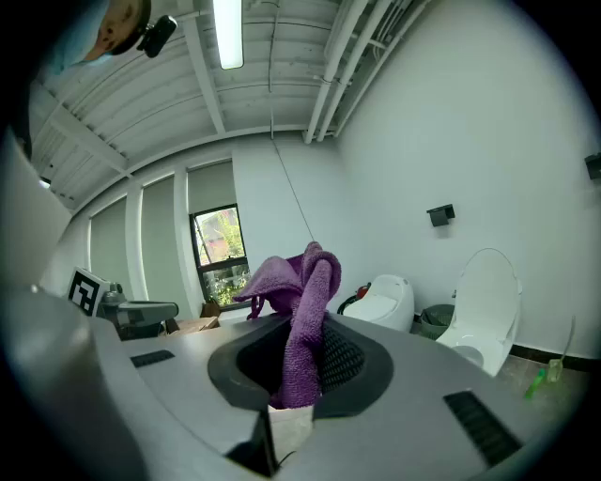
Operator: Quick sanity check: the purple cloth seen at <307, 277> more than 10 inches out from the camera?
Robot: nope
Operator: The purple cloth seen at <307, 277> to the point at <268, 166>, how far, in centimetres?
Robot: around 194.1 centimetres
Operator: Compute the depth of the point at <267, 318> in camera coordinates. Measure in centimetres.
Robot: around 9.5 centimetres
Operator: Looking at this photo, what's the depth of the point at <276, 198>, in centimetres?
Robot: around 169.4 centimetres
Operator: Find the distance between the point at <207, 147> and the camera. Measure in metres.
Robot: around 1.563 metres
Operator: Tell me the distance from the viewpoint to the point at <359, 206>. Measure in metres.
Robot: around 1.846 metres
